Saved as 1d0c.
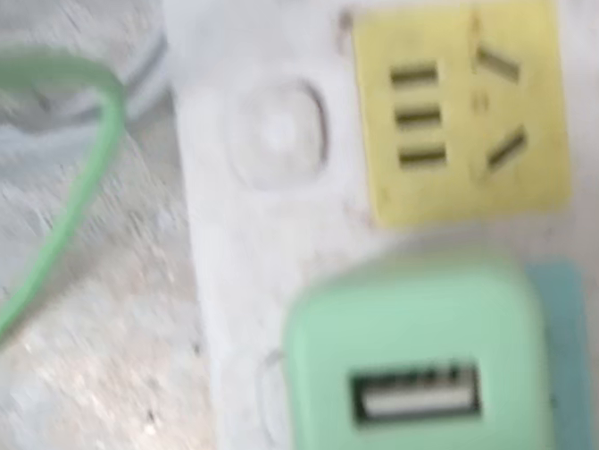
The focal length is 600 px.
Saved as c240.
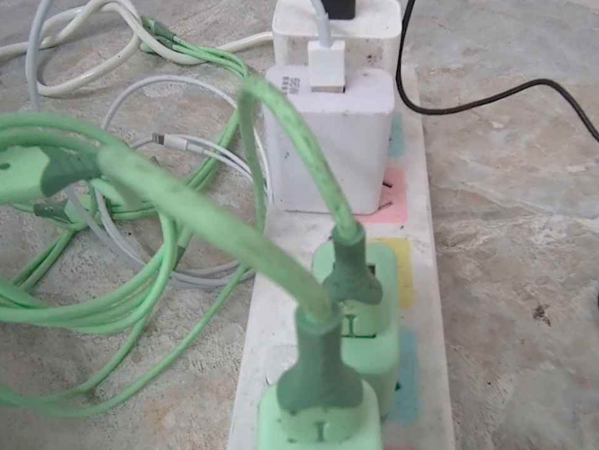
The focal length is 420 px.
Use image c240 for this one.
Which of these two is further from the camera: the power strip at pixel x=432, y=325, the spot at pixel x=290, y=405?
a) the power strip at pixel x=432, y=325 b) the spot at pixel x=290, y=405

a)

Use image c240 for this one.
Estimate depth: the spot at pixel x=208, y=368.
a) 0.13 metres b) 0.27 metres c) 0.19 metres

c)

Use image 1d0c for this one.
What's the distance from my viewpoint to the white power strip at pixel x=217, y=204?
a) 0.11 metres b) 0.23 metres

a)

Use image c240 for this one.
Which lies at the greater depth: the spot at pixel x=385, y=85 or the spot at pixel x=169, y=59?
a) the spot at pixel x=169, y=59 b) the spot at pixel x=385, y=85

a)

